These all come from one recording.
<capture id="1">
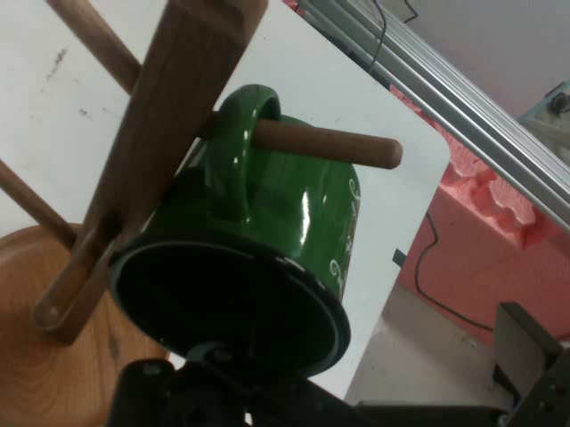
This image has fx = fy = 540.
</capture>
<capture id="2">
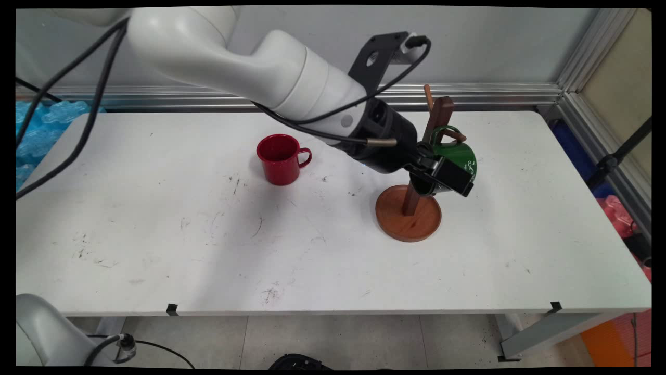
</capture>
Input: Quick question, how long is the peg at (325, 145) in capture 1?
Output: Approximately 46 millimeters
